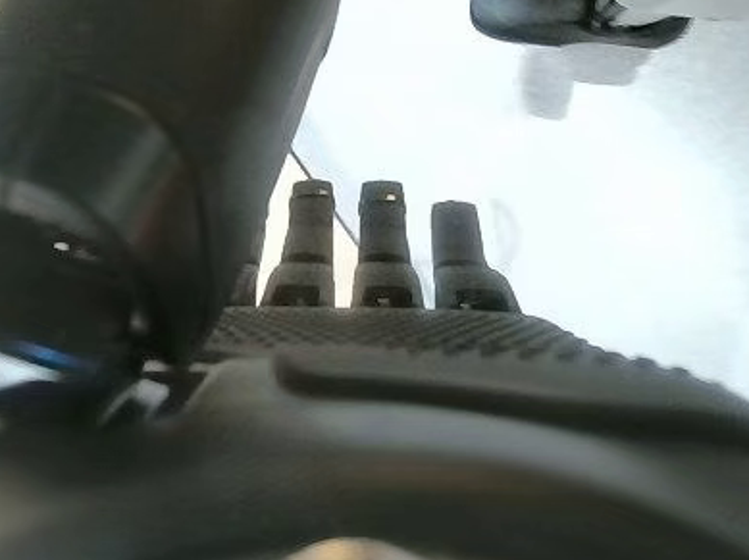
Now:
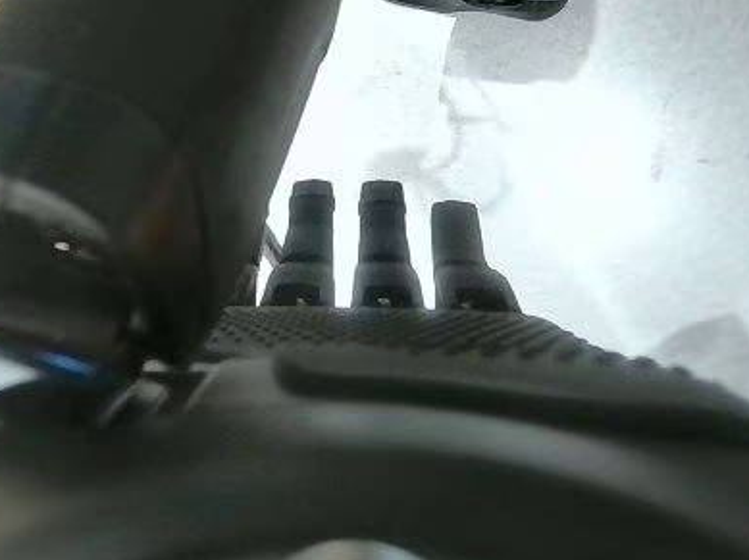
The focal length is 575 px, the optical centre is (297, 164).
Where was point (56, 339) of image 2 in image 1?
on the gripper
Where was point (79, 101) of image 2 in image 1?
on the gripper
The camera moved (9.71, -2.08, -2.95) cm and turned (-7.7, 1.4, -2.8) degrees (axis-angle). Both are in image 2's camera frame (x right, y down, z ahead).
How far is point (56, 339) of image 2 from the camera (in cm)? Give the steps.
Same point in image 1: it moves with the camera, so can't triangulate
Depth by eye ≈ 5.3 cm
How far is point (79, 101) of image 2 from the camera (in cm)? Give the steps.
Same point in image 1: it moves with the camera, so can't triangulate
Depth by eye ≈ 4.9 cm
